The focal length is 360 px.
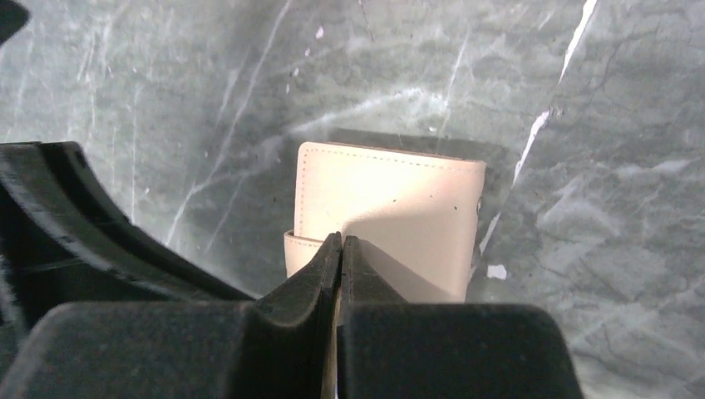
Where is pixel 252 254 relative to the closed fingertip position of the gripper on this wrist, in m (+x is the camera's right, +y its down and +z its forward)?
(-0.048, 0.010, 0.031)

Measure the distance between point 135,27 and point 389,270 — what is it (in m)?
0.184

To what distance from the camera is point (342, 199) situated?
0.141 metres

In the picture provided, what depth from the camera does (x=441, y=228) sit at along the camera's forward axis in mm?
123

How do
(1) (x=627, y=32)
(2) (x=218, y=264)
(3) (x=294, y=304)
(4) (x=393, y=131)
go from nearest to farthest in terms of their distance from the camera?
(3) (x=294, y=304), (1) (x=627, y=32), (4) (x=393, y=131), (2) (x=218, y=264)

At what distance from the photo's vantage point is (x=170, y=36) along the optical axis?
0.180 metres

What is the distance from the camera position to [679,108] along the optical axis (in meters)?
0.101

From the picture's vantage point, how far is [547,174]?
0.387 feet

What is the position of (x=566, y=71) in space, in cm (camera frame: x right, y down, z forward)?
(6.4, -3.9, 11.1)

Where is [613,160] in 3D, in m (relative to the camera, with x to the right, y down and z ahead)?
(0.078, -0.011, 0.109)

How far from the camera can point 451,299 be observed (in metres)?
0.129

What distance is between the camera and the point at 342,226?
143 mm

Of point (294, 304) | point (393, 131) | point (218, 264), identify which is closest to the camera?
point (294, 304)

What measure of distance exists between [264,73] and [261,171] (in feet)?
0.145

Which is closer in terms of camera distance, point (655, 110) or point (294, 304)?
point (294, 304)

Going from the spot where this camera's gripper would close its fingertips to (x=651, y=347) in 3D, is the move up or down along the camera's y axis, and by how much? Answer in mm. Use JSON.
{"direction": "down", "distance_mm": 29}

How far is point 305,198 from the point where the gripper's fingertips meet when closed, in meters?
0.025

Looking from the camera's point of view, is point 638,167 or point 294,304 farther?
point 638,167

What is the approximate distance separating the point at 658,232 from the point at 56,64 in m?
0.321

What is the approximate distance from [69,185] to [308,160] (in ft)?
0.267

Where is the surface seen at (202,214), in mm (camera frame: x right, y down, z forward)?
(-83, 9, 192)

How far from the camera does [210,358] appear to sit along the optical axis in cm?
3.0

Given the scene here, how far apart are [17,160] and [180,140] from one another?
0.077 metres

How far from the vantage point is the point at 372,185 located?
13.2 cm

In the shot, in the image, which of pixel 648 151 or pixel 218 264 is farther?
pixel 218 264

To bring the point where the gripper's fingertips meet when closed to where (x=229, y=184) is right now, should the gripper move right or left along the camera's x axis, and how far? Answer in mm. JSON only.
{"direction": "left", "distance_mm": 58}

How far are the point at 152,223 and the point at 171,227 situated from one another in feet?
0.055
